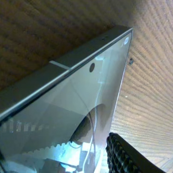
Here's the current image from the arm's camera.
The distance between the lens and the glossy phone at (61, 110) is 7 centimetres.
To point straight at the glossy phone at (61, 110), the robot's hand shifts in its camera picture up.
